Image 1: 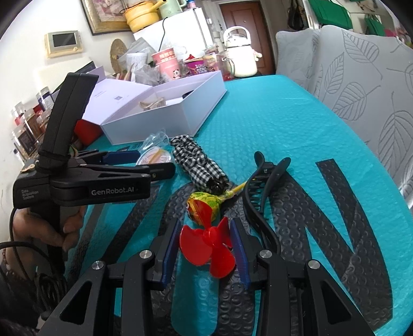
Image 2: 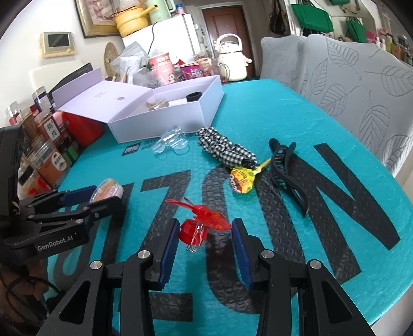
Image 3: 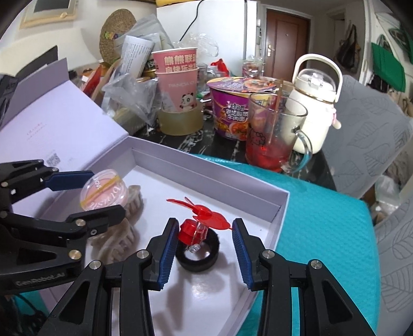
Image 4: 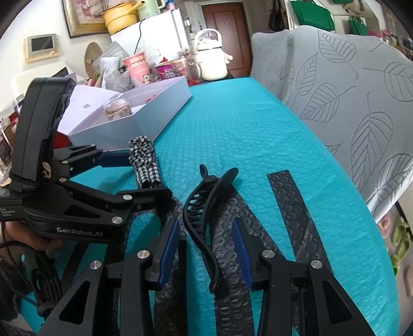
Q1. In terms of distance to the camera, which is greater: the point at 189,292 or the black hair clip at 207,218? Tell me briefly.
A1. Probably the black hair clip at 207,218.

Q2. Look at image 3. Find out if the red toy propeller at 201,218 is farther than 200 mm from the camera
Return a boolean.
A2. false

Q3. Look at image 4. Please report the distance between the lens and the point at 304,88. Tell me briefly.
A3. Roughly 328 mm from the viewpoint.

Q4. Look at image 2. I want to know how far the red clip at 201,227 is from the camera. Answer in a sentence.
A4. I'd estimate 107 mm.

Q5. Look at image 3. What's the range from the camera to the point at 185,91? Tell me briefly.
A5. 287 mm or so.

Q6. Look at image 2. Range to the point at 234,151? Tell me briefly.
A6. Roughly 191 mm.

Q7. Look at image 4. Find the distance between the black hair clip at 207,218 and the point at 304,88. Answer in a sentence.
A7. It's about 402 mm.

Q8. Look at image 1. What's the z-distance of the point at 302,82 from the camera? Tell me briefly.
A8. Somewhere near 524 mm.

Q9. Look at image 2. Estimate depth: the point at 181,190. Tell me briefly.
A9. Somewhere near 191 mm.

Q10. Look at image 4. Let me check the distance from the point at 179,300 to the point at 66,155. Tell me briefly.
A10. Close to 180 mm.

